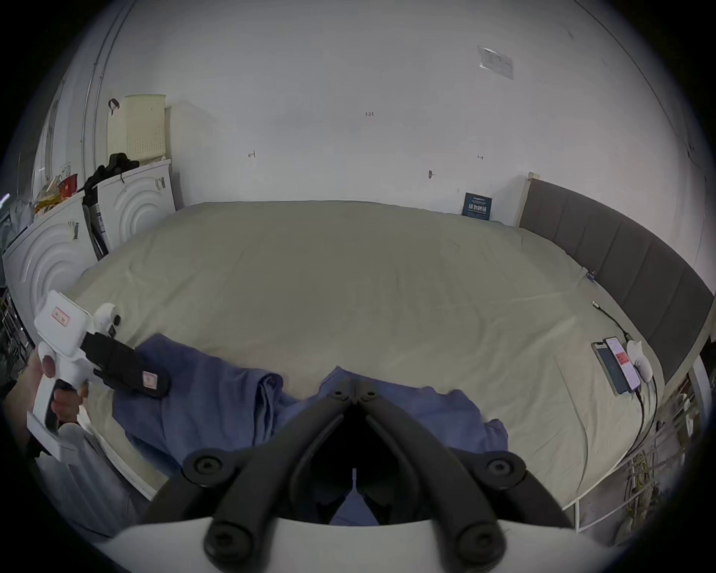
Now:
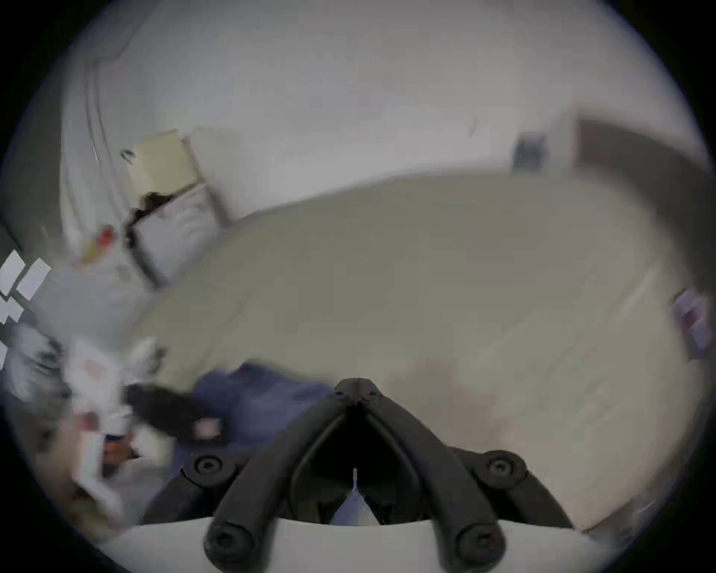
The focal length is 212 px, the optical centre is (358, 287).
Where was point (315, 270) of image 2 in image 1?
[250, 269]
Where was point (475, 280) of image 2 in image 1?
[392, 302]
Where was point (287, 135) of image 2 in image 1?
[260, 134]
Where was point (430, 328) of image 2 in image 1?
[341, 336]
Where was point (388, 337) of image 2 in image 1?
[301, 339]
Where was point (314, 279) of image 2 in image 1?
[247, 277]
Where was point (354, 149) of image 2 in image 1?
[318, 163]
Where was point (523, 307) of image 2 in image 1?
[432, 331]
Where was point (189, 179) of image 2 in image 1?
[158, 151]
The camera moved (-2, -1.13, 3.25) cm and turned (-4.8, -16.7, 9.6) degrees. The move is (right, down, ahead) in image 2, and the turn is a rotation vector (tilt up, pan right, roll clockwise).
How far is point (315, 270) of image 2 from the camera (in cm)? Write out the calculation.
Match in image 1: (250, 269)
Lens distortion: too large to triangulate
Depth by eye ≈ 41.8 cm
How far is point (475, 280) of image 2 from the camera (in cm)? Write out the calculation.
Match in image 1: (392, 302)
Lens distortion: too large to triangulate
Depth by eye ≈ 29.4 cm
